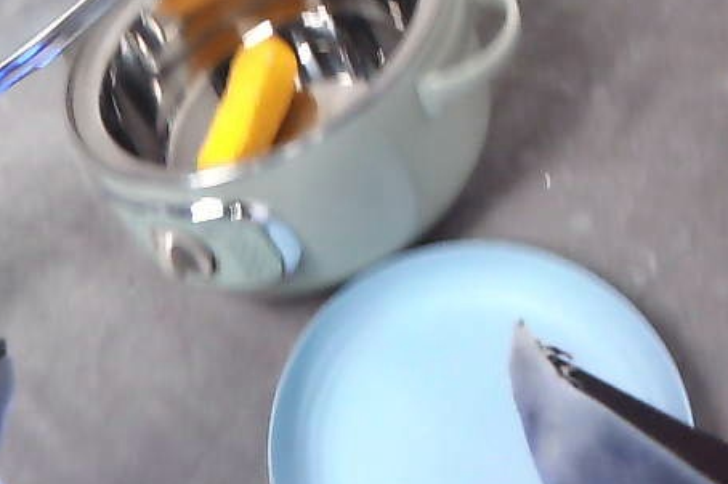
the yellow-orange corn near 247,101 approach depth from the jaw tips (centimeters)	33.2
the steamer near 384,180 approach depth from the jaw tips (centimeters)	23.8
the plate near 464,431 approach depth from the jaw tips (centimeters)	18.5
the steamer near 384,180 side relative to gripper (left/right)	right
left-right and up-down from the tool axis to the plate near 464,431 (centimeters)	right: 9.9, down: 16.0
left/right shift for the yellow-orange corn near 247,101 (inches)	left: 0.5
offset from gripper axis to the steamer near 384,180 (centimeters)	right: 6.0, down: 4.3
